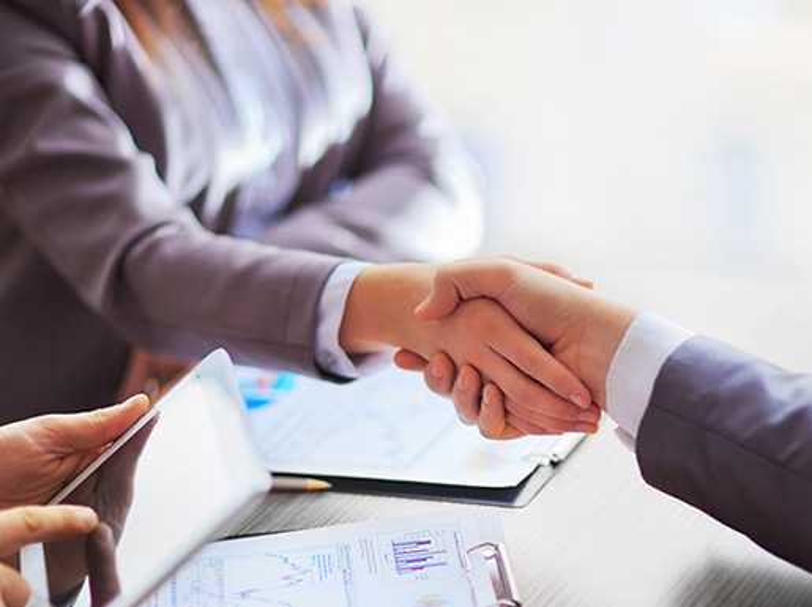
**Question:** For this image, is the clipboard at [358, 566] less than 63cm away from the camera?
**Answer:** No.

**Question:** Depth reading at the black clipboard at [464, 491]? (in cm)
**Answer:** It's 114.9cm away.

**Question:** I'm checking: the surface at [341, 216] further than 100cm from the camera?
**Answer:** Yes.

**Question:** Please verify whether the lens is less than 200cm from the white shirt cuff at [639, 368].
**Answer:** Yes.

**Question:** The surface at [610, 497] and the surface at [62, 3]: how much farther off is the second one? (in cm)
**Answer:** 20.7cm, approximately.

